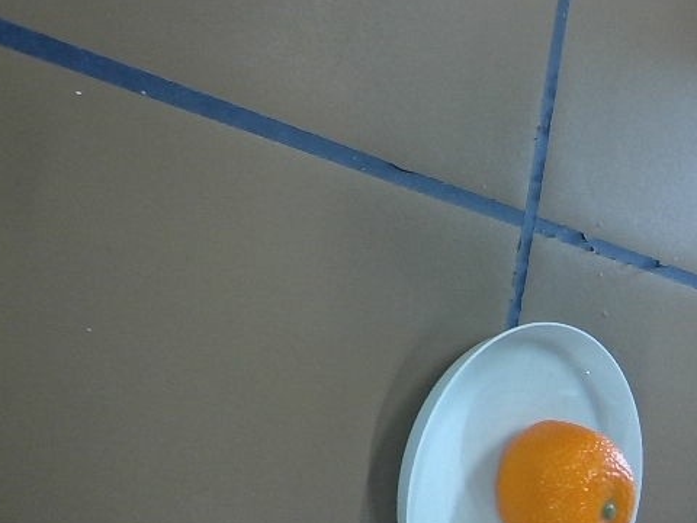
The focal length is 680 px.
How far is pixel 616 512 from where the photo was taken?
0.380 meters

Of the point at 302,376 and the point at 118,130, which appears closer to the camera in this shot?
the point at 118,130

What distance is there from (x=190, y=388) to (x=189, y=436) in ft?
0.070

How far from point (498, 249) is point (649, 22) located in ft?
0.694

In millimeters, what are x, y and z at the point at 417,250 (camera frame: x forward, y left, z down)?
(366, -37, -6)

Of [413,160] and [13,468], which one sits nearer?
[13,468]

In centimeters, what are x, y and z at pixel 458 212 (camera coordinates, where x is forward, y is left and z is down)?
(38.1, -6.1, -2.7)

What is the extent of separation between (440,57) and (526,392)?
0.202 metres

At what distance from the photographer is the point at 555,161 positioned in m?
0.422

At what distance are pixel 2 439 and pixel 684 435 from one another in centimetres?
44.7

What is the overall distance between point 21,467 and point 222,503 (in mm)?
90

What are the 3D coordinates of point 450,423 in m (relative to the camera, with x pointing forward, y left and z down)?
(0.372, -0.056, 0.088)

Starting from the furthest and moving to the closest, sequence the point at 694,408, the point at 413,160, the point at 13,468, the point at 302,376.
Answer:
the point at 694,408 > the point at 413,160 > the point at 302,376 > the point at 13,468

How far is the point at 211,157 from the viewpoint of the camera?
0.303 m

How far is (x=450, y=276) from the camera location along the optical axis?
0.379 metres

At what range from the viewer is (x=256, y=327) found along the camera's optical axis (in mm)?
317

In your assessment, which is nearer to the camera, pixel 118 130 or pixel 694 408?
pixel 118 130

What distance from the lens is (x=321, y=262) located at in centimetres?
33.5

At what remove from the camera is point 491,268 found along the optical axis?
0.395m

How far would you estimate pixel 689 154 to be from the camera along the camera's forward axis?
496 mm

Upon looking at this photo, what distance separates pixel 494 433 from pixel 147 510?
0.657ft

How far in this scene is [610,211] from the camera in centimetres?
45.0

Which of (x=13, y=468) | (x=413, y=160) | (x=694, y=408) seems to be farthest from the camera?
(x=694, y=408)
